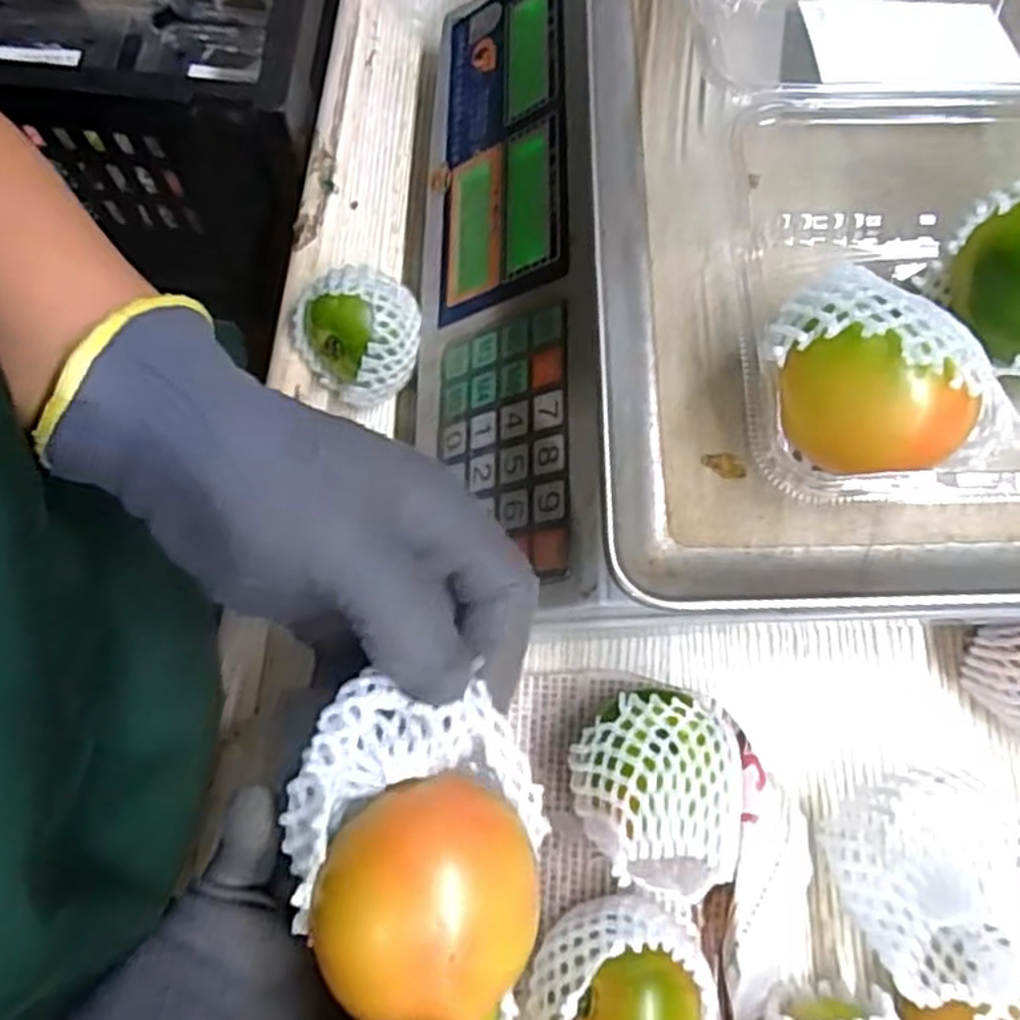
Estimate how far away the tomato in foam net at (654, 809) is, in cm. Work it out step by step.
Opposite edges: (657, 687), (657, 896)
True size ≈ 7.8 cm
Size in pixels = 896 - 687 = 209 px
Focal length ≈ 830 px
Distance from the camera = focal length * true size / size in pixels = 830 * 7.8 / 209 = 31.0 cm
